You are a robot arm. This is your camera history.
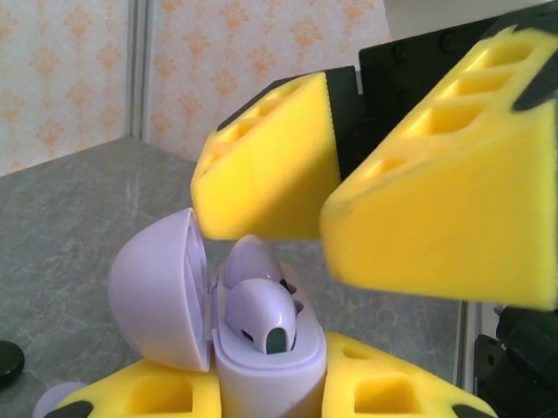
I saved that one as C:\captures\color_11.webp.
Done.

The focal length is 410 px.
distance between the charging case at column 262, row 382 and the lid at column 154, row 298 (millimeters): 22
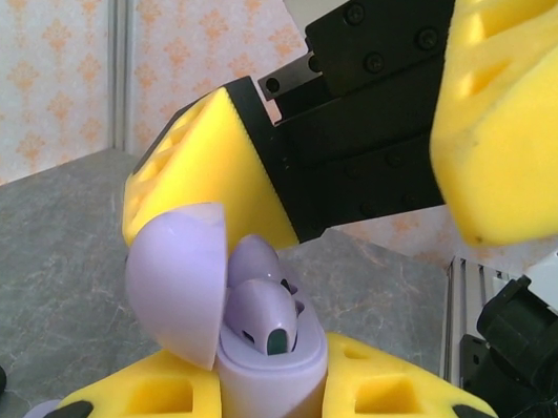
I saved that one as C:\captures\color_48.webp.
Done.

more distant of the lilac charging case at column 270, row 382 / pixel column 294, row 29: pixel column 294, row 29
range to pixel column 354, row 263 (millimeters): 652
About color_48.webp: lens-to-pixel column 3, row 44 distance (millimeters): 614
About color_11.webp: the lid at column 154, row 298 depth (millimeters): 65
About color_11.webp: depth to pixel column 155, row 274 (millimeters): 67
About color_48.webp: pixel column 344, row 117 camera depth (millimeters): 137
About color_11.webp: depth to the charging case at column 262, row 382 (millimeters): 65
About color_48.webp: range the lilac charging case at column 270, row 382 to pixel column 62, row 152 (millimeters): 848
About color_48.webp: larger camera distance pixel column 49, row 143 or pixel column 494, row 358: pixel column 49, row 143
